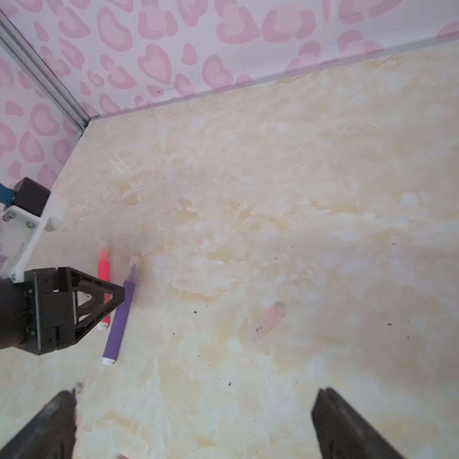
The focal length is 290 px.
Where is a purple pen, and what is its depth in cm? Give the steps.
Position in the image: (116, 329)
Endpoints: (107, 364), (136, 256)
Span in pixels = √((136 - 107)² + (364 - 256)²) = 112 px
Real span ≈ 13.7 cm
Depth = focal length · real span / span in pixels = 290 · 13.7 / 112 = 35.5 cm
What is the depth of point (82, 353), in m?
0.377
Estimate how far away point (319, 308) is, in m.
0.271
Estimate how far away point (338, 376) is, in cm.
24.0
